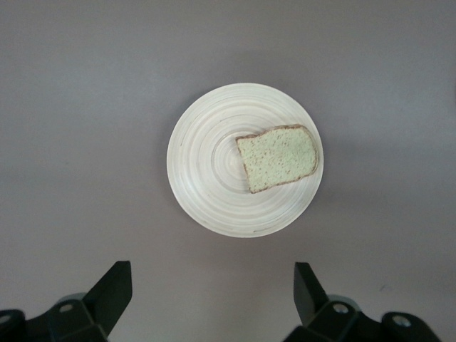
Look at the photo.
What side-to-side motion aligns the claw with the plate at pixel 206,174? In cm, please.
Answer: 3.8 cm to the left
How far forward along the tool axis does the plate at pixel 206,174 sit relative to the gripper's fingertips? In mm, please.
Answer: around 401 mm
